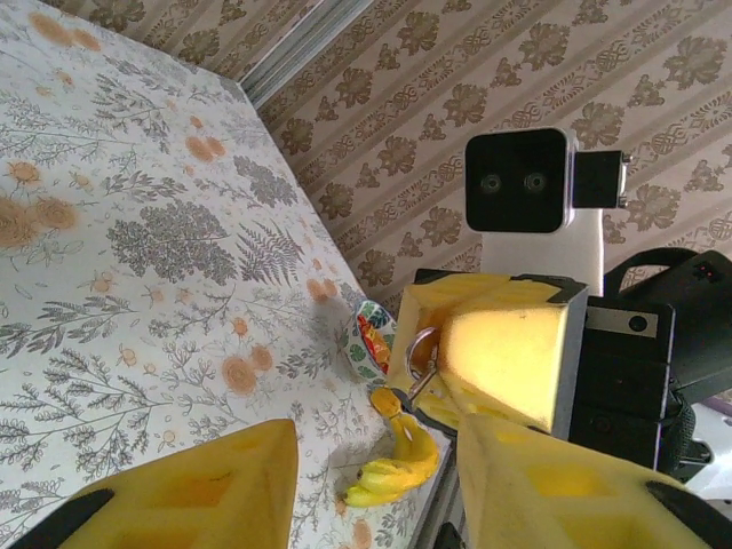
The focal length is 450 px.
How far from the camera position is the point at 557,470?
0.071 meters

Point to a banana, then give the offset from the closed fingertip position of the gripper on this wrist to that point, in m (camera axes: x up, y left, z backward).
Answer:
(395, 463), offset (-0.156, -0.024, -0.355)

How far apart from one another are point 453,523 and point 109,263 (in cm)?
51.5

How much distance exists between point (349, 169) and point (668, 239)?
502 mm

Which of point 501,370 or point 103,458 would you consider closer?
point 501,370

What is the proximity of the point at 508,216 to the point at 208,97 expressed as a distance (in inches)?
23.88

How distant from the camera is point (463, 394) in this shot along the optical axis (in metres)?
0.114

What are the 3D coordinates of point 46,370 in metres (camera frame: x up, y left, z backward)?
(-0.061, 0.210, -0.286)

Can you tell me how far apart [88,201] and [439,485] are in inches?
21.54

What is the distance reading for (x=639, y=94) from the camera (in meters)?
0.608

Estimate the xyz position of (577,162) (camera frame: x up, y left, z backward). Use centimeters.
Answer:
(4.5, -8.2, -17.6)

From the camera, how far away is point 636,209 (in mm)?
625

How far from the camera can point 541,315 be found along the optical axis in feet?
0.382

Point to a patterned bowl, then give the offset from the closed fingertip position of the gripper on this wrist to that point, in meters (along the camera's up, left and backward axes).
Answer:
[368,336], offset (-0.044, 0.003, -0.473)

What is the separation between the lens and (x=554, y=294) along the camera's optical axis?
134 mm

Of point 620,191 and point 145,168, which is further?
point 145,168

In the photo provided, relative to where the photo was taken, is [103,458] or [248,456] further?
[103,458]

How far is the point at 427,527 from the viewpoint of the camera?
0.534 m

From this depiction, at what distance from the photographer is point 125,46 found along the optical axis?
55.1 centimetres
